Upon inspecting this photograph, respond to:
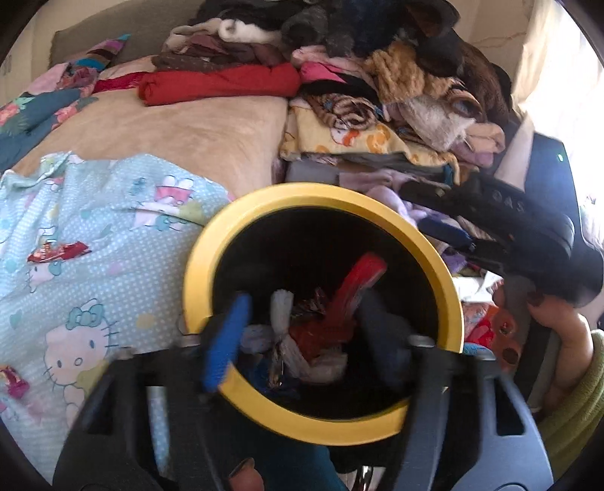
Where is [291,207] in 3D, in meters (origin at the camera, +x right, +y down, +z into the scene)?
(-0.012, -0.037, 0.266)

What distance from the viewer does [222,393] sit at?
112 millimetres

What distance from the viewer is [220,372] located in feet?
0.221

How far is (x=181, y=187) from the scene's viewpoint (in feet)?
0.824

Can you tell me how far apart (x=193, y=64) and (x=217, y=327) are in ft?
2.561

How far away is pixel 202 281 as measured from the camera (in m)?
0.163

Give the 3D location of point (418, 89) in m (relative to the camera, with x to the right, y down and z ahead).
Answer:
(0.354, -0.454, 0.529)

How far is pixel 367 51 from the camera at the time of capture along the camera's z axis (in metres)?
0.510

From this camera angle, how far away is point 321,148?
0.702 meters

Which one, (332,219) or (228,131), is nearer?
(332,219)

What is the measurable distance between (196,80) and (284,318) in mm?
664

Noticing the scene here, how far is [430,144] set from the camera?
2.071ft

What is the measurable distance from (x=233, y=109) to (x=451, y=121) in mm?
648

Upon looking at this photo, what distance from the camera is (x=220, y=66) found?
56.7 cm

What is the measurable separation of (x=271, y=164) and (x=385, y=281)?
51.0 cm

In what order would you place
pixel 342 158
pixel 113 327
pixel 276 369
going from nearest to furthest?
pixel 113 327, pixel 276 369, pixel 342 158

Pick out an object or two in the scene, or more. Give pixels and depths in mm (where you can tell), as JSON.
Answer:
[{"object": "yellow-rimmed bin", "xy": [264, 196], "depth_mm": 245}, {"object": "sheet", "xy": [57, 251]}]

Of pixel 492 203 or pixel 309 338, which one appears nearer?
pixel 492 203
